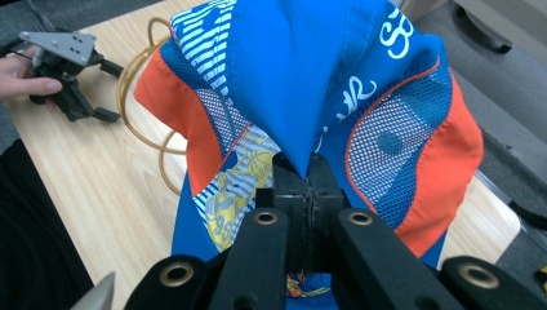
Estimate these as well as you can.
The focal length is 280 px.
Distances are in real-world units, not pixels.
The distance separating pixel (43, 255) and pixel (58, 222) is roughly 5.5 centimeters.
From the look of it, pixel (275, 274) is 5.3 centimeters from the camera.
The direct distance between pixel (34, 187) and pixel (390, 154) works out to 56.7 centimeters.
Checking pixel (58, 222) against pixel (390, 154), the farther from the camera turns out to be pixel (58, 222).
In camera coordinates, pixel (34, 187) has a depth of 46.3 centimeters.
From the lens, pixel (43, 255) is about 40.3 centimeters away.
Relative to the camera, pixel (34, 246) sits at a depth of 40.4 centimeters.
Pixel (124, 292) sits 37.1 centimeters from the camera.
